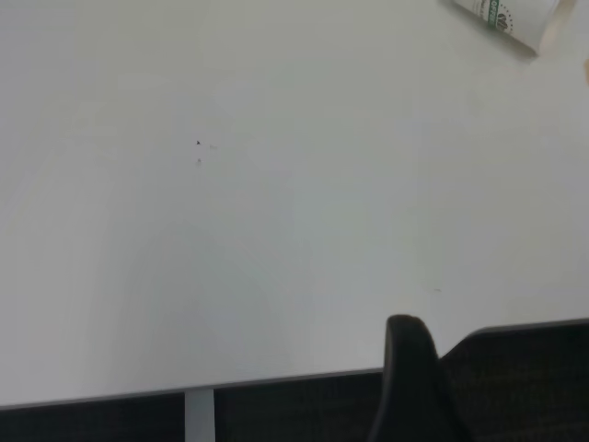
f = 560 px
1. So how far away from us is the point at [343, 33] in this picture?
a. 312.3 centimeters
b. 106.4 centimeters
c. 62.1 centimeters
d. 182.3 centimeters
c
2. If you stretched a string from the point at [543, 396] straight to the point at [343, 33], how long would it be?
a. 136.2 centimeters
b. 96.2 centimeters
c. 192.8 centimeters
b
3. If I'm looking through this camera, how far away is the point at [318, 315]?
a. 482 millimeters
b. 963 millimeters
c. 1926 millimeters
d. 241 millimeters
a
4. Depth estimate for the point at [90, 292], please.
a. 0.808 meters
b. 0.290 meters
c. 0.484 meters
c
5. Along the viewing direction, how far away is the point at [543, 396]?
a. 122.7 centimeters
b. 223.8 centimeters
a
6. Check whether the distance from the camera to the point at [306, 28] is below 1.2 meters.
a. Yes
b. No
a
